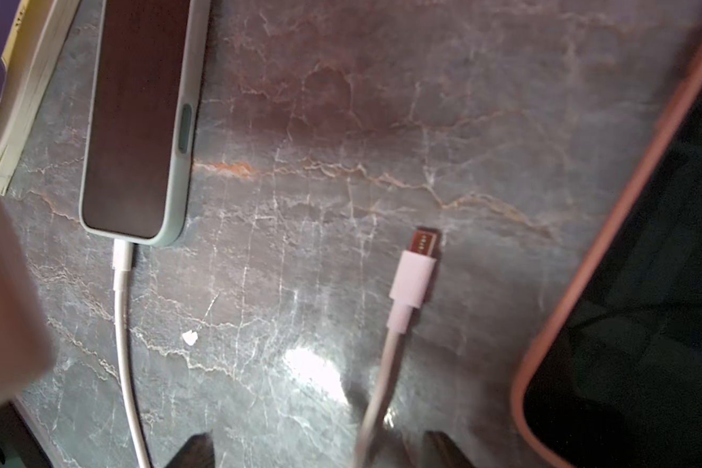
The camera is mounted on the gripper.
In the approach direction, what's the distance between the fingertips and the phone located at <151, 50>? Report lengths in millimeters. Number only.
142

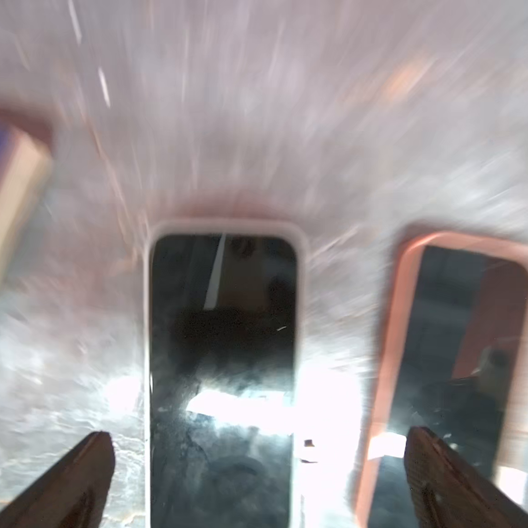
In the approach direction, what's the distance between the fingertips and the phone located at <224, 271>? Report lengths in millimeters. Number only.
67

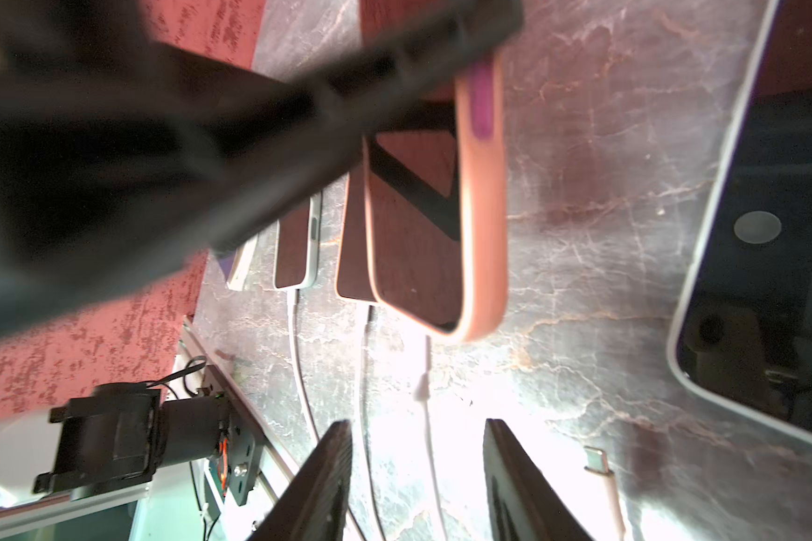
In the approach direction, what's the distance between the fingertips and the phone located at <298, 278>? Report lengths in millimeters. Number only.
207

